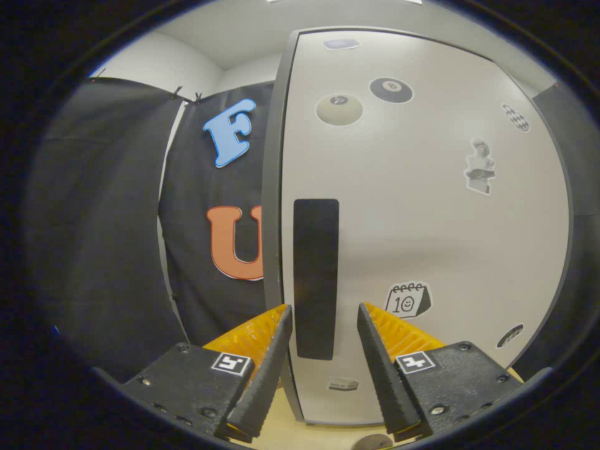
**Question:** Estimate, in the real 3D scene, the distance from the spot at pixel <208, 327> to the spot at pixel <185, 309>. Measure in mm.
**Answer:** 160 mm.

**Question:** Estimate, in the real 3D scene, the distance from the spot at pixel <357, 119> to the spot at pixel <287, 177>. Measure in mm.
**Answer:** 101 mm.

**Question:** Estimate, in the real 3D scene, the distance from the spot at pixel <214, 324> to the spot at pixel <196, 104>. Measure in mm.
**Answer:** 1366 mm.

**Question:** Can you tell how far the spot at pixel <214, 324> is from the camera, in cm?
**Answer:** 79.1 cm.

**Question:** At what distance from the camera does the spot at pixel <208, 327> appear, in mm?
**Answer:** 795 mm.

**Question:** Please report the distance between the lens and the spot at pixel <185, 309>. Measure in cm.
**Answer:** 83.1 cm.

